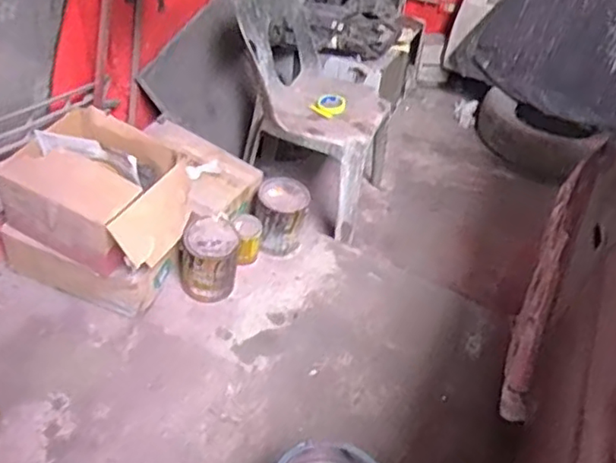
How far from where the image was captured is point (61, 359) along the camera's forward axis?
161.5cm

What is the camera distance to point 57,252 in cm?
160.5

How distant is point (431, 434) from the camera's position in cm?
162.5

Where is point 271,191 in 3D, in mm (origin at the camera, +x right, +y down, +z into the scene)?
(-120, -129, 1948)

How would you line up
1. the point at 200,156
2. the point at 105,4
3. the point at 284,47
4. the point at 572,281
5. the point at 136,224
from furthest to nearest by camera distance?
the point at 284,47 > the point at 200,156 > the point at 105,4 > the point at 136,224 > the point at 572,281

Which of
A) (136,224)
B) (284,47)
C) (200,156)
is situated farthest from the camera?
(284,47)

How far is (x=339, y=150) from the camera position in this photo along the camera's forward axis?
6.383 feet

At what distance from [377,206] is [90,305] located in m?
1.165

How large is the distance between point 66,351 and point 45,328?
0.100 metres

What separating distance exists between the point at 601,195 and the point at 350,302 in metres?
0.843

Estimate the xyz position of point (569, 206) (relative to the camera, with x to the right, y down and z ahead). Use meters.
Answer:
(0.736, -0.071, 1.719)

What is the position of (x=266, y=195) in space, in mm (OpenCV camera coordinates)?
(-134, -116, 1937)

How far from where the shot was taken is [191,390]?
5.267ft

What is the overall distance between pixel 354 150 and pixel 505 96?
1.169 meters

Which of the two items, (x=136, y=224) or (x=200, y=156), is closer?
(x=136, y=224)

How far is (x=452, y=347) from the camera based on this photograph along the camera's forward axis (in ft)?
6.142

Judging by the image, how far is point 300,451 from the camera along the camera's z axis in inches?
52.21

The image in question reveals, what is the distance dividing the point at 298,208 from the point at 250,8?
706mm

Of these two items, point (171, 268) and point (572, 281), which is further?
point (171, 268)

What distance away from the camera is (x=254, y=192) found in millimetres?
1997

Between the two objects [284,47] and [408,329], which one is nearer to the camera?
[408,329]

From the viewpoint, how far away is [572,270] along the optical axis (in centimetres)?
129.4

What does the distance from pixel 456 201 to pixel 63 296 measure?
1.562 meters
